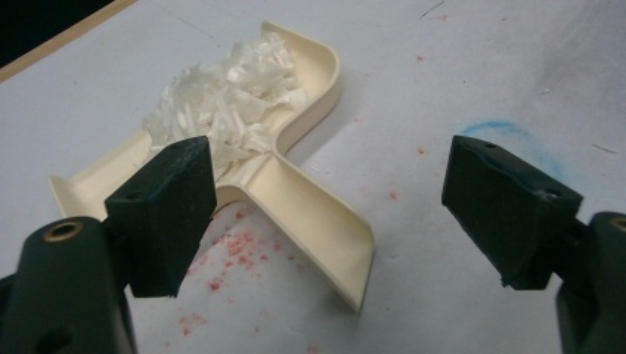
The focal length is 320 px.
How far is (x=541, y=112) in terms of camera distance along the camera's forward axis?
0.156m

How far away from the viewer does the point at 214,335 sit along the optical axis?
13.2 cm

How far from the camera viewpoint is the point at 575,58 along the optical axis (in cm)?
16.9

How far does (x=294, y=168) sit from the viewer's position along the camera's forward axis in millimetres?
158

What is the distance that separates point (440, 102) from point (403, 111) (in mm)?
20

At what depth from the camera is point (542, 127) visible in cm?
15.1

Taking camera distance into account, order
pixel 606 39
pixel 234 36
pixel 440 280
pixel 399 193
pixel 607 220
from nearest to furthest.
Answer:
pixel 607 220 → pixel 440 280 → pixel 399 193 → pixel 606 39 → pixel 234 36

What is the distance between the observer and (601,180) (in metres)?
0.132

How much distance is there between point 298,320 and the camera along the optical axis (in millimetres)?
128

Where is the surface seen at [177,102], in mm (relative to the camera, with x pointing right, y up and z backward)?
(-69, 38, -164)

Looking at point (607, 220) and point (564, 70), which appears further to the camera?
point (564, 70)

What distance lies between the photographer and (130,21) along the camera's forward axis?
0.321 m

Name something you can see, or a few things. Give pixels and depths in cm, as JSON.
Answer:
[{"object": "handle", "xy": [315, 219], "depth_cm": 15.2}, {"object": "shreds", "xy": [229, 95], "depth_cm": 17.5}]

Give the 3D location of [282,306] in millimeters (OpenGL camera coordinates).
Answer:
(-12, -54, -133)

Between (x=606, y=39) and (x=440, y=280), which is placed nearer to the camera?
(x=440, y=280)

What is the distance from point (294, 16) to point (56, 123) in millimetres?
206

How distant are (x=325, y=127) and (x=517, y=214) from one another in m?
0.121

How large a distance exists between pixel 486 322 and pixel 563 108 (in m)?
0.112
